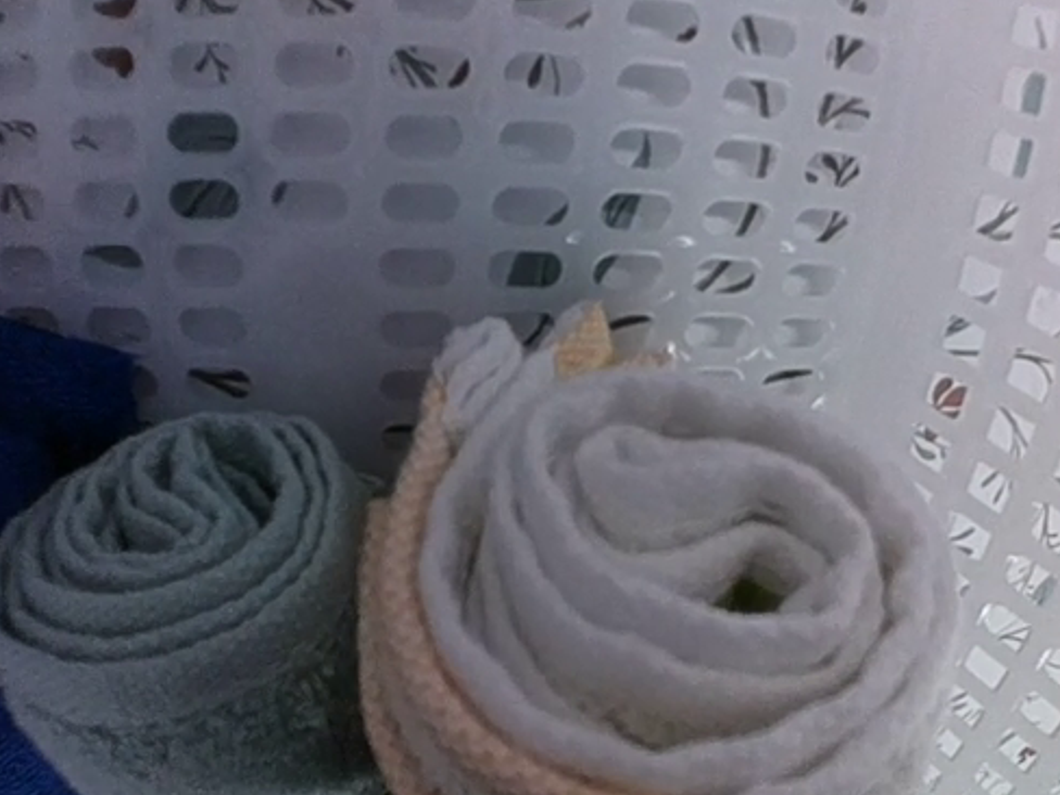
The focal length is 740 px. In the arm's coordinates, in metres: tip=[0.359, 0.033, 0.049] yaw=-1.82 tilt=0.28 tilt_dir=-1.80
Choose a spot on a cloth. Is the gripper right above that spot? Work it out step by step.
Cloth: pixel (40, 402)
Spot straight below the gripper: (570, 526)
Error right in the picture ≈ -0.085 m
Error up in the picture ≈ 0.041 m
Picture right, in the arm's axes = (cos(yaw), sin(yaw)) = (cos(-1.82), sin(-1.82)) = (-0.247, -0.969)
Picture up, in the arm's axes = (-sin(yaw), cos(yaw)) = (0.969, -0.247)
Move = error right × picture right + error up × picture up = -0.085 × (-0.247, -0.969) + 0.041 × (0.969, -0.247) = (0.061, 0.072) m
New position = tip + move = (0.359, 0.033) + (0.061, 0.072) = (0.420, 0.105) m
Distance to move = √(0.061² + 0.072²) = 0.094 m
Lined up (within 0.02 m)? 0.094 ≥ 0.02, so no
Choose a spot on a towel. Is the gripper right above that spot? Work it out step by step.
Towel: pixel (585, 702)
Spot straight below the gripper: (570, 526)
Error right in the picture ≈ -0.010 m (as if seen from straight overhead; perspective puts the point's pixel right of the landing spot)
Error up in the picture ≈ 0.028 m (as if seen from straight overhead; perspective puts the point's pixel below the landing spot)
Picture right, in the arm's axes = (cos(yaw), sin(yaw)) = (cos(-1.82), sin(-1.82)) = (-0.247, -0.969)
Picture up, in the arm's axes = (-sin(yaw), cos(yaw)) = (0.969, -0.247)
Move = error right × picture right + error up × picture up = -0.010 × (-0.247, -0.969) + 0.028 × (0.969, -0.247) = (0.030, 0.003) m
New position = tip + move = (0.359, 0.033) + (0.030, 0.003) = (0.389, 0.036) m
Distance to move = √(0.030² + 0.003²) = 0.030 m
Lined up (within 0.02 m)? 0.030 ≥ 0.02, so no
